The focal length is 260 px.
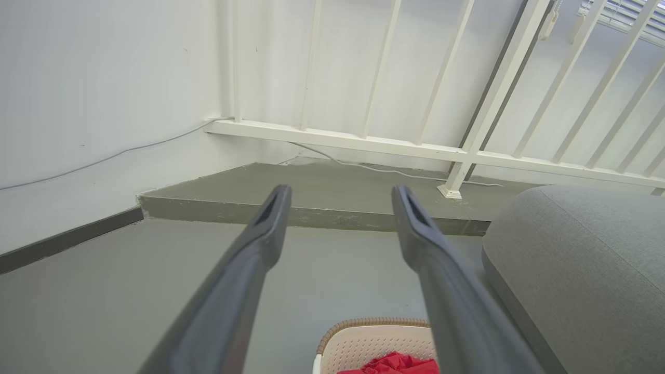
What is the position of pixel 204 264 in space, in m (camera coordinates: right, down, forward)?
(-0.306, 0.210, 0.608)

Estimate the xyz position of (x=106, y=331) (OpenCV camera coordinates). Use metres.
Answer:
(-0.421, 0.289, 0.447)

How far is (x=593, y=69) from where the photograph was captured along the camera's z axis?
79.3 centimetres

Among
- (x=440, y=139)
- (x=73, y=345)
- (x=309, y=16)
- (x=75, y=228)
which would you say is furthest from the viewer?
(x=440, y=139)

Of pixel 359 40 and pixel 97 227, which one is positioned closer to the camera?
pixel 97 227

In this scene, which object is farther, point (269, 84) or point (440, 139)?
point (440, 139)

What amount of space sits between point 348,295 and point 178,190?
0.544 meters

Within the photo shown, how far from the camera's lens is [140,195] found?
2.153ft

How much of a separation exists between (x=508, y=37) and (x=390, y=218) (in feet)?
2.426

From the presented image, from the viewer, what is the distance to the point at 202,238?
67.5cm

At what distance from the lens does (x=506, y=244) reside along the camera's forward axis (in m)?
0.591

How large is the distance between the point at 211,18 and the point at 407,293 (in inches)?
32.74

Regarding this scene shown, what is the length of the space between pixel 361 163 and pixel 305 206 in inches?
15.82

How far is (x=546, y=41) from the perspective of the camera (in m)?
0.788

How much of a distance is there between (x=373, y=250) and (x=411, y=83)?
63.9 centimetres

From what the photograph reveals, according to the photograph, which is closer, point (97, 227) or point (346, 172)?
point (97, 227)

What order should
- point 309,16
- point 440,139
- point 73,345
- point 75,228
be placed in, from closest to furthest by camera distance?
point 73,345 < point 75,228 < point 309,16 < point 440,139

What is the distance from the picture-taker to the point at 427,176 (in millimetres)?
1041

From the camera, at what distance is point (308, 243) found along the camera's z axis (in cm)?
72.0

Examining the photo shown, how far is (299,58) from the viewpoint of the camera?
2.818 feet

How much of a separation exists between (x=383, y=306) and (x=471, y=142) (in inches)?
23.88

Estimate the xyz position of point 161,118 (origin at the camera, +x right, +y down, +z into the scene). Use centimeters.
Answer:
(-41.4, -14.7, 61.0)

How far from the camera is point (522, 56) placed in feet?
2.321
